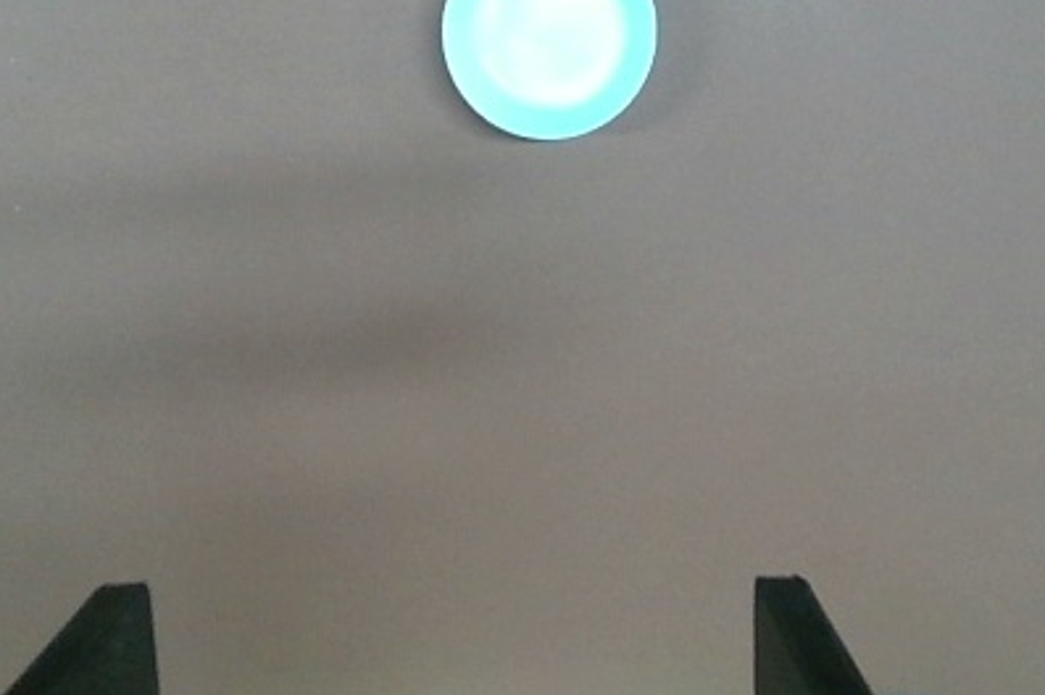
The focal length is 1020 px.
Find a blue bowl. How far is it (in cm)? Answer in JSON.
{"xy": [548, 30], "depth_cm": 60.5}
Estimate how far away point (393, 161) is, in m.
0.633
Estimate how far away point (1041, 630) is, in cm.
68.7
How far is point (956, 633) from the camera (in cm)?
68.9
